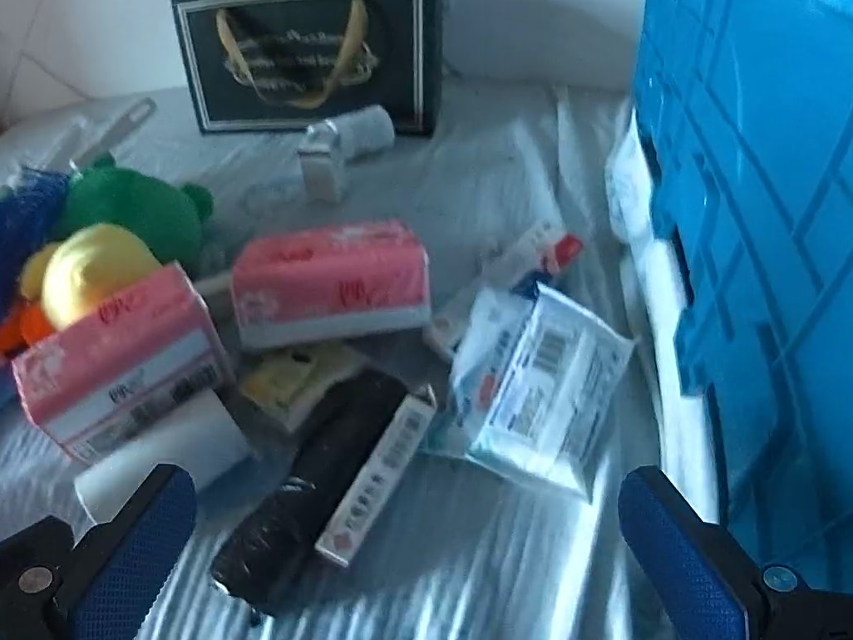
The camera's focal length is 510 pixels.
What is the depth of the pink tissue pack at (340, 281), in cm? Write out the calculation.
Actual size ≈ 11.2 cm
Opposite edges: (233, 297), (427, 269)
Size in the image = √((427 - 233)² + (297 - 269)²) = 196 px
Distance = focal length × actual size / size in the image = 510 × 11.2 / 196 = 29.1 cm
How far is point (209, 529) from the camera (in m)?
0.253
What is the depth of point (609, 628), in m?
0.200
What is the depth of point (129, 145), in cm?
55.5
